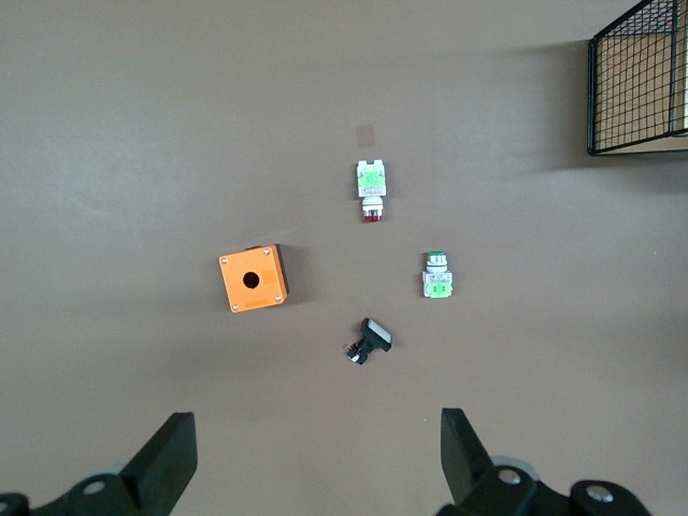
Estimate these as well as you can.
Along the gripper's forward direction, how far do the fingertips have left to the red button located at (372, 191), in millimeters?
Close to 416 mm.
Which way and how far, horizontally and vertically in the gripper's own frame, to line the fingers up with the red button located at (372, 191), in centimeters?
Move 4.4 cm to the right and 12.3 cm up.
